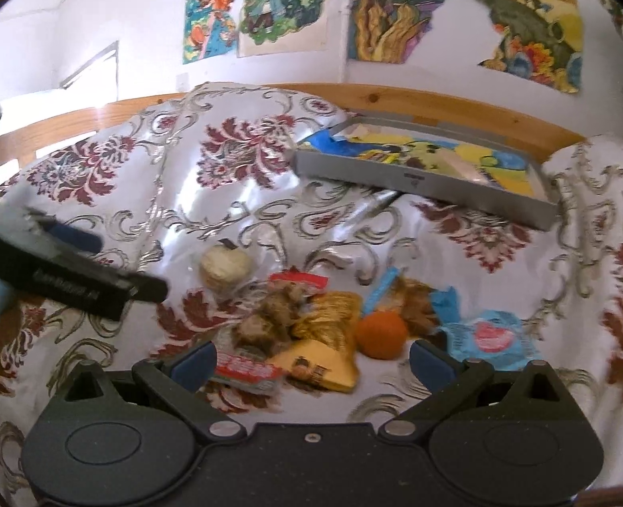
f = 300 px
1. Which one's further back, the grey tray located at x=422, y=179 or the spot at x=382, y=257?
grey tray located at x=422, y=179
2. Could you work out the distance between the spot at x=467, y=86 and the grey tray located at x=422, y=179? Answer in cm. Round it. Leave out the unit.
37
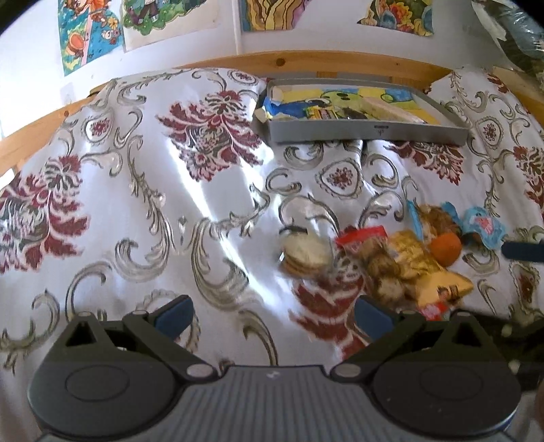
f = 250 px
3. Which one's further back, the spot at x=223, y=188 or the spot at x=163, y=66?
spot at x=163, y=66
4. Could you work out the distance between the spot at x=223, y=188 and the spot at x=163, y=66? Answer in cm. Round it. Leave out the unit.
50
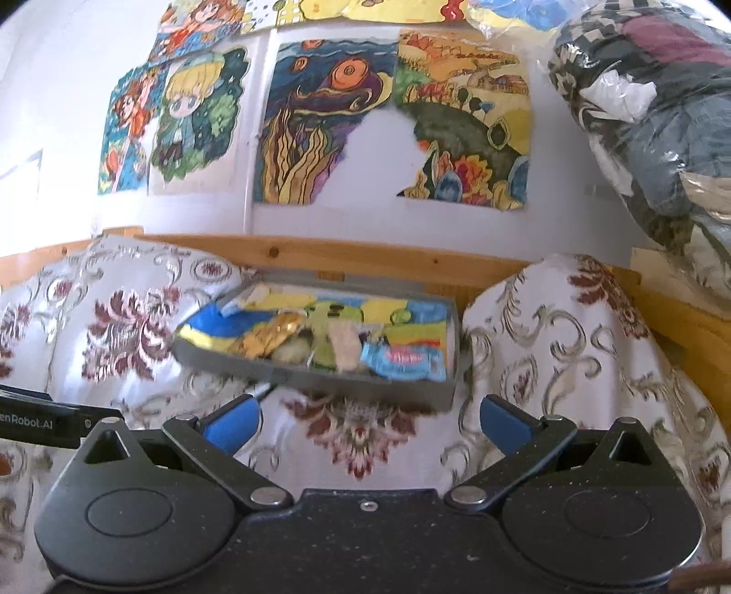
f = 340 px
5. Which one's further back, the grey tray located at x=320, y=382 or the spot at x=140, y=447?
grey tray located at x=320, y=382
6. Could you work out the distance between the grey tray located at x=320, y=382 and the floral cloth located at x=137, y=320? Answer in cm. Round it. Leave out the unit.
29
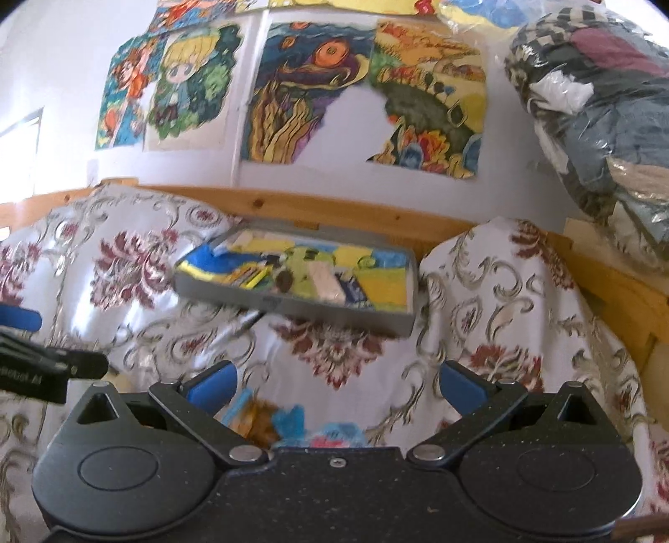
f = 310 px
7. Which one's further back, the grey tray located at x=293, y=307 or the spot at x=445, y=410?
grey tray located at x=293, y=307
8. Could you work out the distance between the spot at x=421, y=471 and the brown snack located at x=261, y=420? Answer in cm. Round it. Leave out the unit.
27
